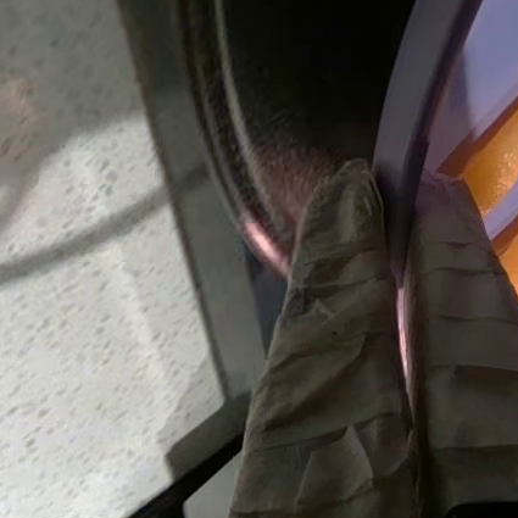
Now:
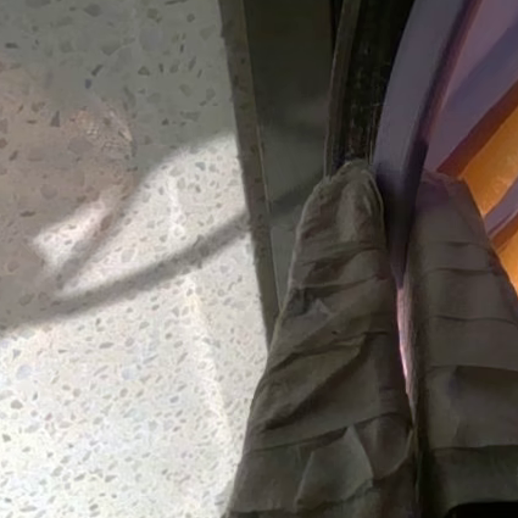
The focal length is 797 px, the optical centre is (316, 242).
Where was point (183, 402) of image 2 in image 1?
[109, 334]
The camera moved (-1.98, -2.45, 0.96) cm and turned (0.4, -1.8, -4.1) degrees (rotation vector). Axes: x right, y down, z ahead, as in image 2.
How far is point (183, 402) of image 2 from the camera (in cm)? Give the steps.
Match in image 1: (109, 334)
Lens distortion: small
With the camera's turn undone = (109, 334) rotated by (-0.4, 1.8, 4.1) degrees = (129, 325)
Disparity in y = 325 - 402 = -77 px
Pixels from centre = 325 - 242 = 83 px
Depth = (focal length * move down - pixels from centre * move ahead) / disparity = (797 * (-2.45) - 83 * 0.96) / (-77) = (-1952.65 - 79.68) / (-77) = -2032.33 / (-77) = 26.4 cm
